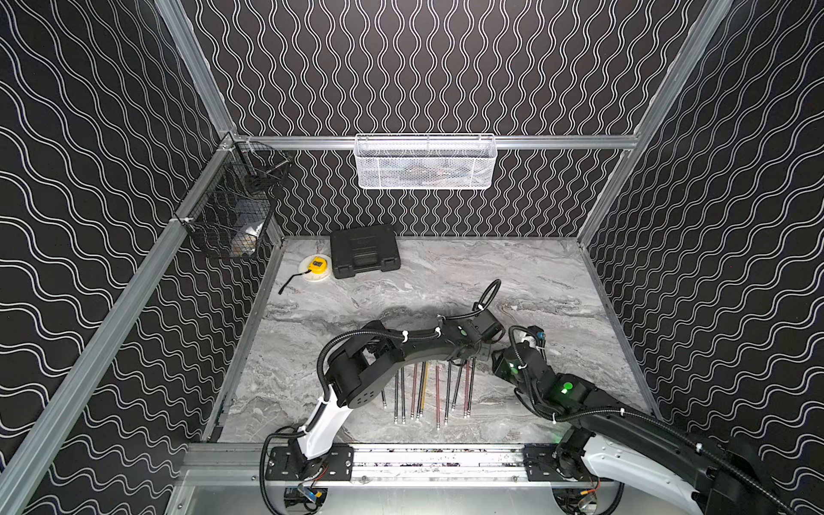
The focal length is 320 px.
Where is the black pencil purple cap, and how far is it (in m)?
(471, 363), 0.917 m
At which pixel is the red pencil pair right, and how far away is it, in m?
(468, 367), 0.912 m
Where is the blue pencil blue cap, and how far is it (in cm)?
(449, 374), 89.7 cm
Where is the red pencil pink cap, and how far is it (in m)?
(416, 366), 0.910 m
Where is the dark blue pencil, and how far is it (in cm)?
(421, 383), 87.9 cm
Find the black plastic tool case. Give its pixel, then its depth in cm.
(353, 250), 111.8 cm
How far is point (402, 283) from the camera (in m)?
1.09
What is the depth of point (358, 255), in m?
1.10
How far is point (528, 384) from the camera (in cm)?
63.6
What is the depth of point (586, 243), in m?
1.25
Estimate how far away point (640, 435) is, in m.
0.49
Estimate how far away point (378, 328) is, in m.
0.55
